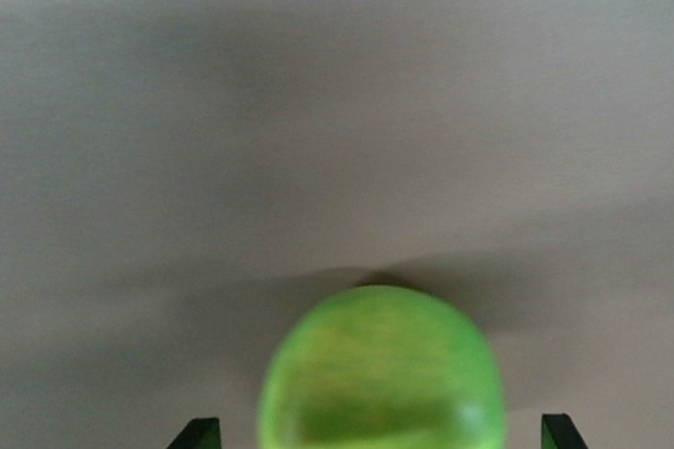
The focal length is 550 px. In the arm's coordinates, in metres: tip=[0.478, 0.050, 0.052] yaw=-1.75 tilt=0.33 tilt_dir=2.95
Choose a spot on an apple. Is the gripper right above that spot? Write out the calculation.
Apple: pixel (381, 409)
Going straight down, the gripper lands at: (381, 425)
Error right in the picture ≈ 0.000 m
Error up in the picture ≈ 0.010 m
Picture right, in the arm's axes = (cos(yaw), sin(yaw)) = (cos(-1.75), sin(-1.75)) = (-0.178, -0.984)
Picture up, in the arm's axes = (-sin(yaw), cos(yaw)) = (0.984, -0.178)
Move = error right × picture right + error up × picture up = 0.000 × (-0.178, -0.984) + 0.010 × (0.984, -0.178) = (0.010, -0.002) m
Target = tip + move = (0.478, 0.050) + (0.010, -0.002) = (0.488, 0.048) m
Length of the move = √(0.010² + (-0.002)²) = 0.010 m
Lined up (within 0.02 m)? 0.010 < 0.02, so yes
